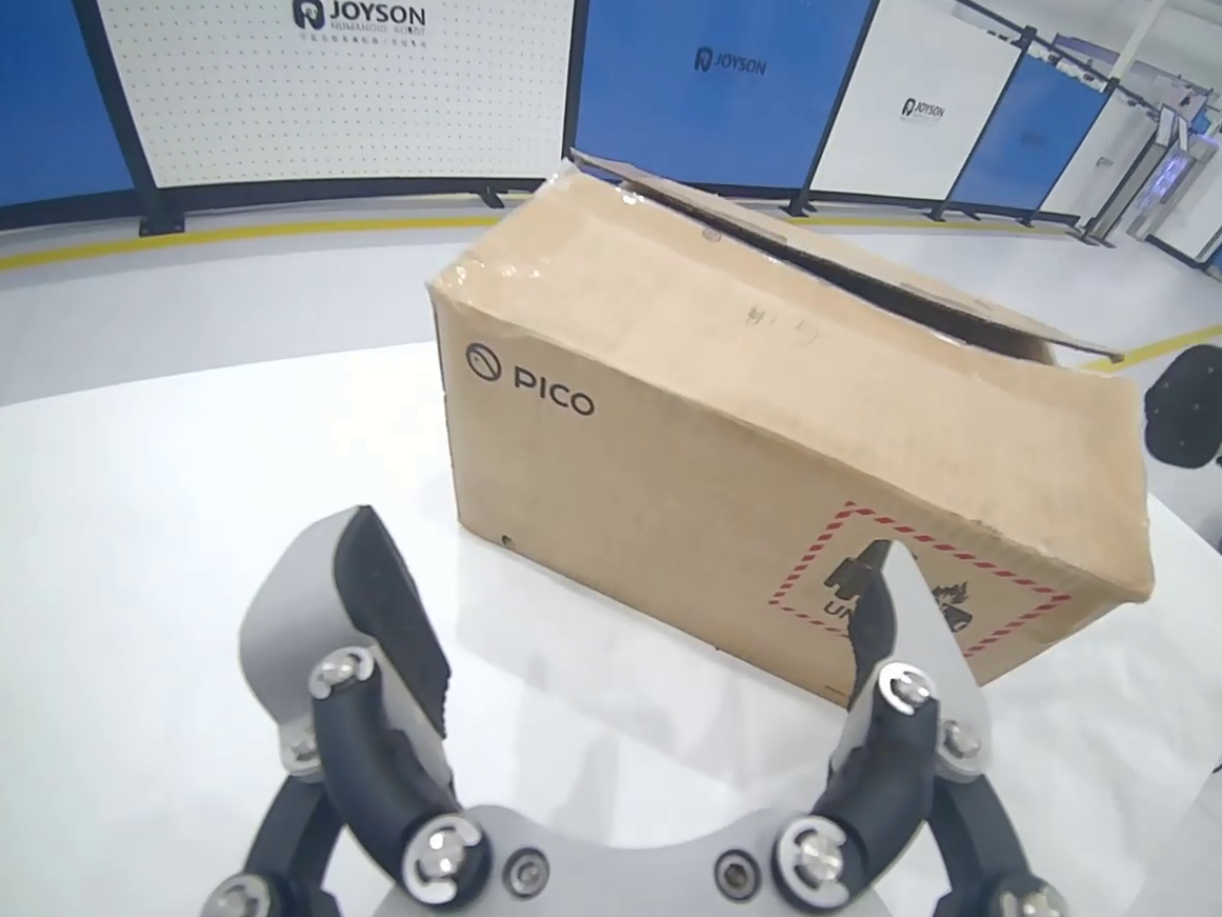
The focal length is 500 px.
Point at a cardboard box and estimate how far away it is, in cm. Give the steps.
Position in the image: (696, 399)
Edges: (433, 300), (1144, 598)
Span in the image = sqrt((1144 - 433)^2 + (598 - 300)^2) = 771 px
Actual span: about 30.0 cm
Depth = focal length * actual span / span in the image = 500 * 30.0 / 771 = 19.5 cm
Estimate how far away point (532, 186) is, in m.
2.07
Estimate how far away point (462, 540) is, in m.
0.33
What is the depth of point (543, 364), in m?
0.21
